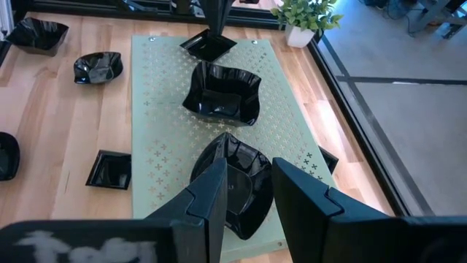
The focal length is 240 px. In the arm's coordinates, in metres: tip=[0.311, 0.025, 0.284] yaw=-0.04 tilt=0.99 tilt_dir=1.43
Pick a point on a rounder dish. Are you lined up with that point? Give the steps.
Rounder dish: at (235, 182)
Spot straight below the gripper: (209, 259)
Offset right in the picture ~ 0.011 m
Offset up in the picture ~ 0.049 m
Picture right, in the arm's axes = (cos(yaw), sin(yaw)) = (cos(-0.04), sin(-0.04)) = (0.999, -0.040)
Picture up, in the arm's axes = (-sin(yaw), cos(yaw)) = (0.040, 0.999)
Move = offset right * picture right + offset up * picture up = 0.011 * (0.999, -0.040) + 0.049 * (0.040, 0.999) = (0.013, 0.049) m
Goal = tip + move = (0.311, 0.025) + (0.013, 0.049) = (0.324, 0.074) m
Distance to move = sqrt(0.013**2 + 0.049**2) = 0.051 m
Lined up (within 0.02 m)? 0.051 >= 0.02, so no
